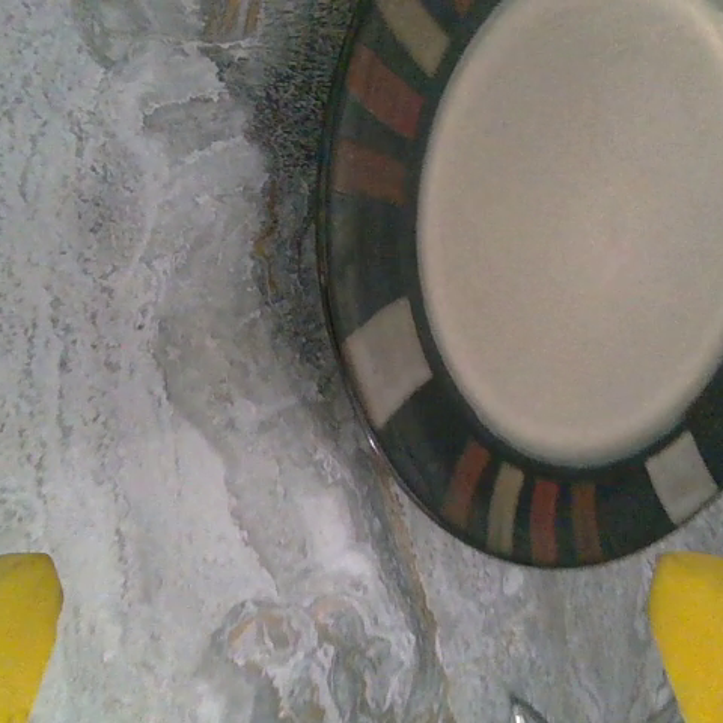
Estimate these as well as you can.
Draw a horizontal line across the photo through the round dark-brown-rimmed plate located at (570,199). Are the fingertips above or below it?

Below

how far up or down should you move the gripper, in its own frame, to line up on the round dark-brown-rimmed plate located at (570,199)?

Up: 0.037 m

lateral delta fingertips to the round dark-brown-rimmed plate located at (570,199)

Right: 0.071 m

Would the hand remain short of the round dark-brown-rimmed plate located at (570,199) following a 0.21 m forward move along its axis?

No

